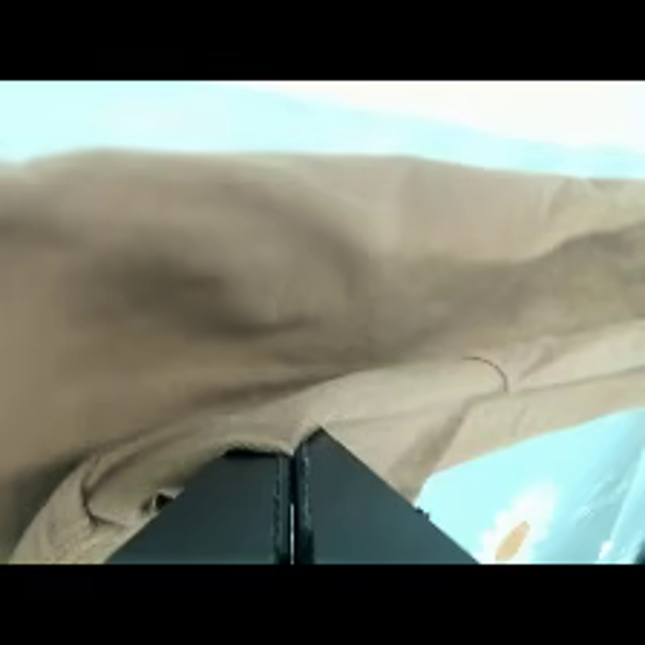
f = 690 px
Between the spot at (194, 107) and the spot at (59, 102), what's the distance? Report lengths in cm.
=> 4.2
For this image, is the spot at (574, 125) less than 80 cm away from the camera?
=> yes
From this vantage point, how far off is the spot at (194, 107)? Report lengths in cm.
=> 21.7
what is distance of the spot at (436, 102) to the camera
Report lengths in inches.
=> 11.0
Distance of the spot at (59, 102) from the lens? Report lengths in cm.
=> 19.2
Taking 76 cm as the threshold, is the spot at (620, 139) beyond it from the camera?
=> no
